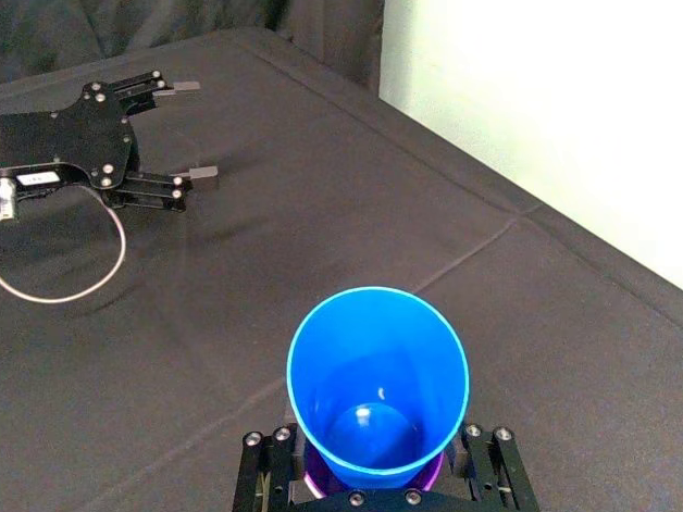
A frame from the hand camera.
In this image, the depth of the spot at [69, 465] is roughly 26.1 cm.
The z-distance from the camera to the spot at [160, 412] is 28.4 cm.
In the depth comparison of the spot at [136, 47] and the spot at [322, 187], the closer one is the spot at [322, 187].
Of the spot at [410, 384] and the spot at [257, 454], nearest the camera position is the spot at [257, 454].
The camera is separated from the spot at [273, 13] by 74.2 cm.
